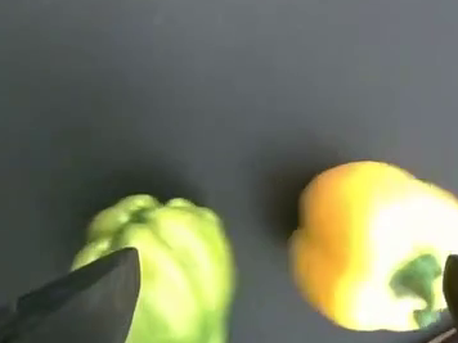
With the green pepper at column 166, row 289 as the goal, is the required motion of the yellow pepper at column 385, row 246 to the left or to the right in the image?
left
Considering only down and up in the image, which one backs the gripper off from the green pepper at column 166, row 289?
up
